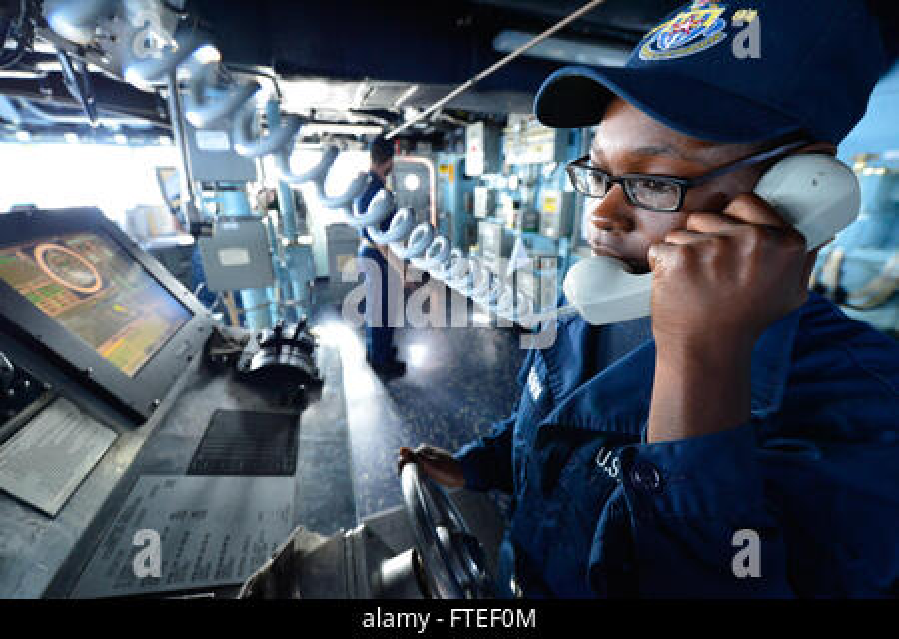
Estimate the distance from the camera to pixel x=878, y=404. Measure in centimeters. No need to be exact. Digits only.
Answer:
28
At what distance from the camera does the black-framed eyeglasses appear? Measure in centimeters. No need to be exact. Digits only.
Answer:
32
How far from the white telephone handset at x=780, y=186 is the black-framed eyeglasses at x=658, y=184? Measure in centimeters. No need to be exact. Digits only.
Answer:
8
Need depth of the white telephone handset from the camera. Measure in centimeters. No need to be exact. Digits only.
Answer:
29
Pixel x=718, y=110 is it farther from camera than pixel x=10, y=14? (Y/N)
Answer:
N
